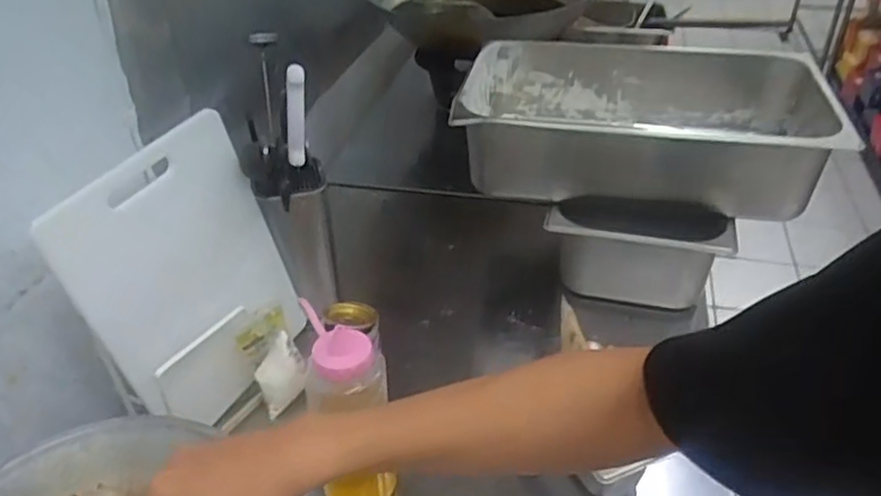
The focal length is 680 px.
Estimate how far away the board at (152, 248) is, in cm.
79.5
